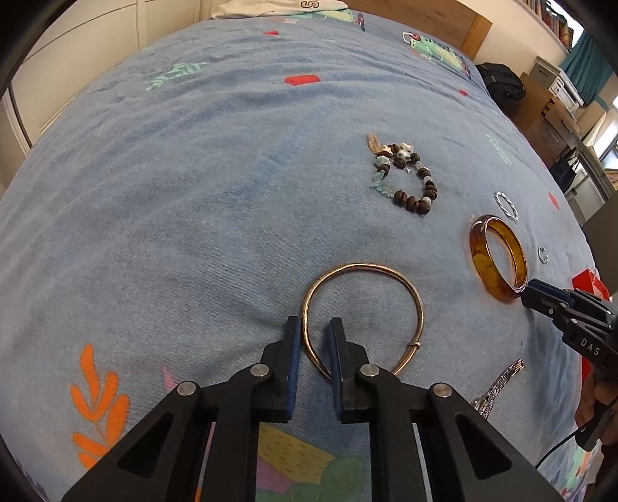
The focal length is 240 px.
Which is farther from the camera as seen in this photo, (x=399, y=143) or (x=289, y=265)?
(x=399, y=143)

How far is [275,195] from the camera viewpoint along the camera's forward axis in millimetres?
137

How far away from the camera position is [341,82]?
0.235m

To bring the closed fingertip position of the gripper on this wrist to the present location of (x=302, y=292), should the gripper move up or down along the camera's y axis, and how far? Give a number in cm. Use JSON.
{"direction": "up", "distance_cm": 2.0}

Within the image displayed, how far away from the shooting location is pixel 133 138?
0.458 feet

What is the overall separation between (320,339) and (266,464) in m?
0.070

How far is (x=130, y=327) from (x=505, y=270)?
264 mm

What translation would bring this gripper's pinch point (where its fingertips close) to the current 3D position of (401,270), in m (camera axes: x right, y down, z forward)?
(0.052, -0.030, 0.004)

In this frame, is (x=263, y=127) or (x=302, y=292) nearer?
(x=302, y=292)

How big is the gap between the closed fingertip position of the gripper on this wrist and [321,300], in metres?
0.021

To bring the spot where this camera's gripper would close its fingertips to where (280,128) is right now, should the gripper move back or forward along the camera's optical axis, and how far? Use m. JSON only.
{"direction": "forward", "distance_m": 0.037}

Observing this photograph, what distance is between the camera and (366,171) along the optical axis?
0.536 feet

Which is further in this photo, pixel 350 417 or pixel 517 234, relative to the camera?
pixel 517 234

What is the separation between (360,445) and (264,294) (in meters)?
0.092

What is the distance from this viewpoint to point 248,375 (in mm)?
73

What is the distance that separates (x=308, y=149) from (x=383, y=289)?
11.3 centimetres

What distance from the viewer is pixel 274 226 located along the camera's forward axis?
12.9 centimetres

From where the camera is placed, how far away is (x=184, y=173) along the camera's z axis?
5.19 inches

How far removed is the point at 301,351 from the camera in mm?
108

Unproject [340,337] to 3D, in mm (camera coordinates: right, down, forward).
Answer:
(11, 32, 99)

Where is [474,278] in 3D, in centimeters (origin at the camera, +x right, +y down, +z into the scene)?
(11.7, 1.1, 14.4)

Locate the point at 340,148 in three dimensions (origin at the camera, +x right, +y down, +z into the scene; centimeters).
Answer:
(2.0, -8.9, 16.9)

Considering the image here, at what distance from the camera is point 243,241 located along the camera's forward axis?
121 millimetres

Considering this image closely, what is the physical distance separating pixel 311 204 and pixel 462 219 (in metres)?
0.125

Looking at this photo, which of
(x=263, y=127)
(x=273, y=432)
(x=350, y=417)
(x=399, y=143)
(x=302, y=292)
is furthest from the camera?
(x=399, y=143)

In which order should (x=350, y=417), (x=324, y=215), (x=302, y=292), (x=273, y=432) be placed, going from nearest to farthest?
(x=350, y=417)
(x=273, y=432)
(x=302, y=292)
(x=324, y=215)

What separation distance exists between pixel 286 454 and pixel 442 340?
0.107 meters
